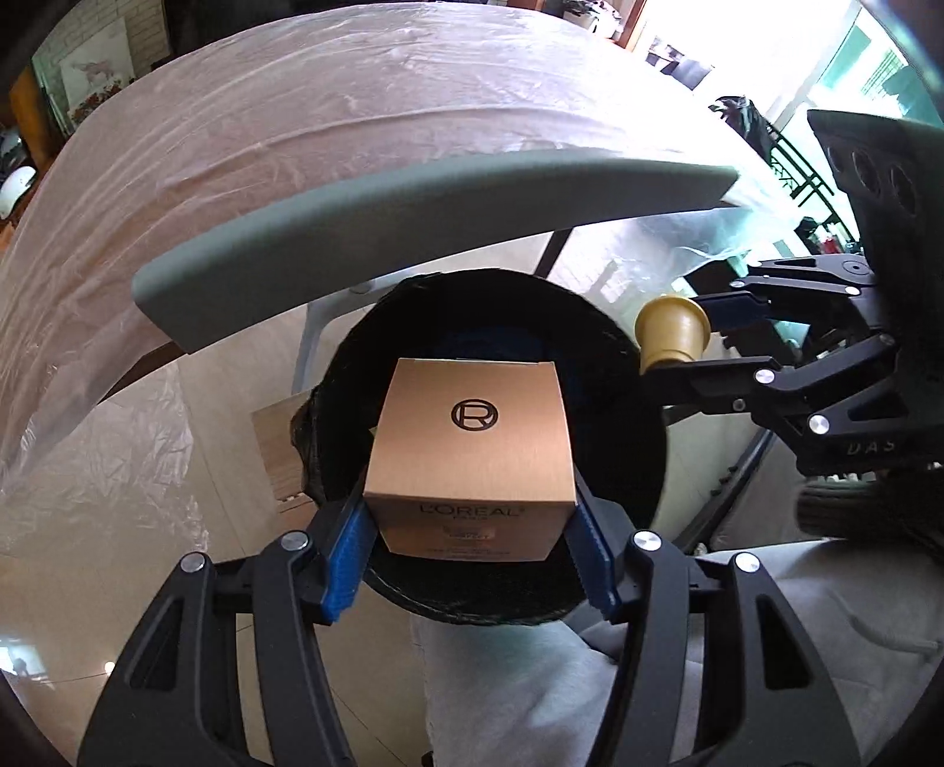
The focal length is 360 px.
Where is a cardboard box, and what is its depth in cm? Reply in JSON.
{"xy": [470, 472], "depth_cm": 9.2}
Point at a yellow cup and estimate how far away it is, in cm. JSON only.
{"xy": [673, 328], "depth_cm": 13.4}
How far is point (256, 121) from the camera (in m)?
0.121
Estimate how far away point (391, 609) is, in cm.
74.2
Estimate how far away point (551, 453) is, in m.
0.097
